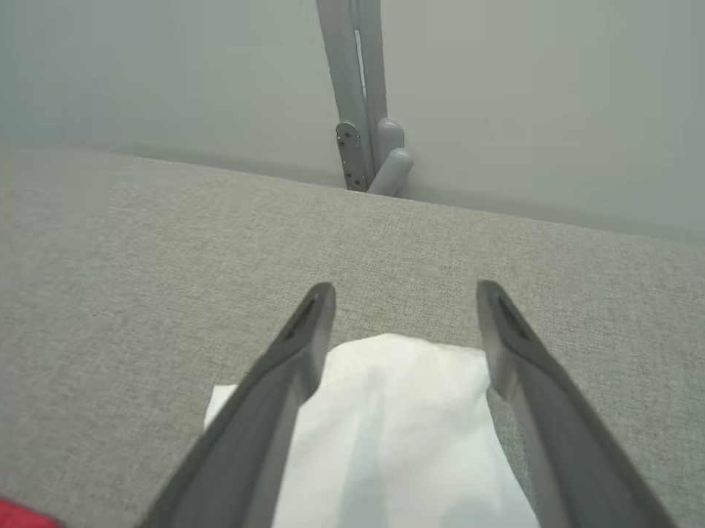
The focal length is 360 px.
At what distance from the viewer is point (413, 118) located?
1.634 feet

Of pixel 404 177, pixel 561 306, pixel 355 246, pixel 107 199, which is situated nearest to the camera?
pixel 561 306

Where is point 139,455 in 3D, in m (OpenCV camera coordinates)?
(-0.094, 0.085, 0.169)

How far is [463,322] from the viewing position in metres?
0.194

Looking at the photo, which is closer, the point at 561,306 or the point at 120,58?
the point at 561,306

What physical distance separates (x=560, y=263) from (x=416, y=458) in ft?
0.488

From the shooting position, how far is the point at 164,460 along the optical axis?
166mm

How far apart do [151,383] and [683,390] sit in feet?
0.861

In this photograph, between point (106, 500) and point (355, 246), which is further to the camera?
point (355, 246)

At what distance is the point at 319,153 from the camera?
0.599m

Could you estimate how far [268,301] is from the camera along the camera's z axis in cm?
21.4

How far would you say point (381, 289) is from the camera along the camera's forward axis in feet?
0.698

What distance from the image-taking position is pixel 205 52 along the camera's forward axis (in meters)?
0.517

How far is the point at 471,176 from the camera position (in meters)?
0.537

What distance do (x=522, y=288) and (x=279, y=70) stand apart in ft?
1.475

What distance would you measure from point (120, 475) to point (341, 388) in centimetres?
10.4

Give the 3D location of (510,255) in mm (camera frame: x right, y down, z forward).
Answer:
(102, -6, 224)

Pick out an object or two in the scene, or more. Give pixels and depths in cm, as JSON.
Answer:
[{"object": "grey post", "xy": [355, 88], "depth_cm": 48.8}]
